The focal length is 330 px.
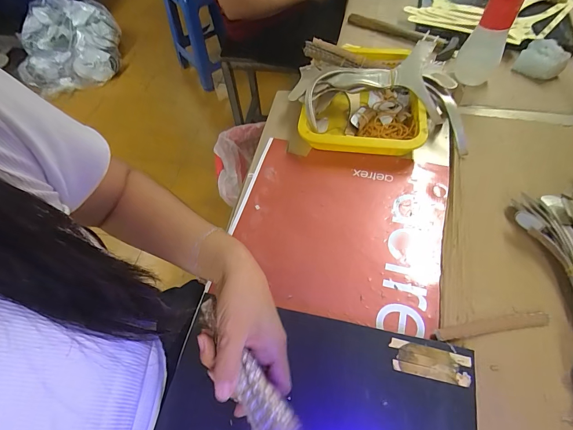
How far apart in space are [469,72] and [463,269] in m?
0.43

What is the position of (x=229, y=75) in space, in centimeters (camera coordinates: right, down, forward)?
(-19.5, -47.7, 113.1)

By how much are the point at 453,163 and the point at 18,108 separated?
0.51m

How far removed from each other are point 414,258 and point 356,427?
214mm

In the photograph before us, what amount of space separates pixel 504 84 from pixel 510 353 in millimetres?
510

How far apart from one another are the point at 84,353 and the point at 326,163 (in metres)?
0.42

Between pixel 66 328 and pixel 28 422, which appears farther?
pixel 66 328

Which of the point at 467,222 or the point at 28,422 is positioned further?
the point at 467,222

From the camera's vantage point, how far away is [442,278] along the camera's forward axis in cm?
41.0

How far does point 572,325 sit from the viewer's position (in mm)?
369

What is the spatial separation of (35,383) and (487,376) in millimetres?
402

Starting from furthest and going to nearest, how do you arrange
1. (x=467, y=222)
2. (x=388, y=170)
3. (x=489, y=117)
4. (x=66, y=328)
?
(x=489, y=117) → (x=388, y=170) → (x=467, y=222) → (x=66, y=328)

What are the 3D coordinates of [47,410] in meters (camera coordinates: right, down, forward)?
(-0.136, 0.111, 0.185)

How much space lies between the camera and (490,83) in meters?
0.61

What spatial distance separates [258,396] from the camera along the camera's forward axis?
24.4 cm

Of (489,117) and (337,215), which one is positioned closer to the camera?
(337,215)

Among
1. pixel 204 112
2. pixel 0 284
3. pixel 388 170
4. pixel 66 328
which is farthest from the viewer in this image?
pixel 204 112

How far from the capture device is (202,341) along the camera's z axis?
28.1 cm

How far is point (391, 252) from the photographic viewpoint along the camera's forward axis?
43.6 centimetres

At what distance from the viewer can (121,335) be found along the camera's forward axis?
234 millimetres

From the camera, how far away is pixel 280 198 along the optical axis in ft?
1.64

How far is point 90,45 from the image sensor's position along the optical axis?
1.77 metres

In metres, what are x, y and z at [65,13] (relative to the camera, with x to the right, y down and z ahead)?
(-1.185, -1.078, 1.795)
